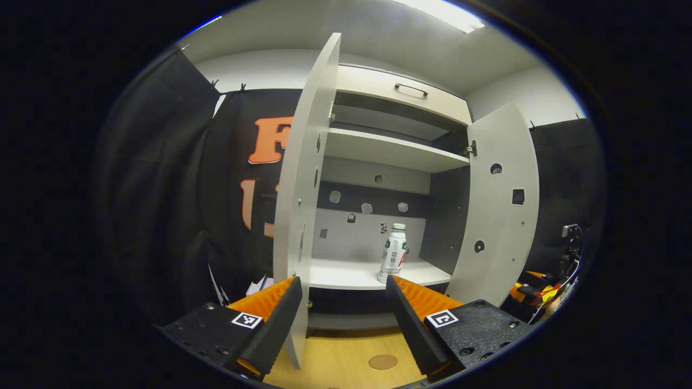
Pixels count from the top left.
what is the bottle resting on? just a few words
a shelf in the cabinet
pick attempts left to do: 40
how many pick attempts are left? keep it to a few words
40 pick attempts
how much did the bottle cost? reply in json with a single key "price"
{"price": "can't tell from the photo"}
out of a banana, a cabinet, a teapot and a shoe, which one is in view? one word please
cabinet
I need the actual distance from the spot at pixel (254, 189) to the point at pixel (411, 88), not the on-screen one. (in inches) Tell me briefly.
Looks like 32.6 inches.
what is distance between the spot at pixel (272, 271) and the white bottle at pixel (393, 253)
(in inches) Tell me briefly.
Close to 27.4 inches.
Need depth of the spot at pixel (421, 206) from the camera. (in inches) Answer in a sentence.
It's 28.4 inches away.
How far into the scene is the white bottle at pixel (393, 253), counting from the camera? (in inches) Answer in a sentence.
I'd say 16.9 inches.
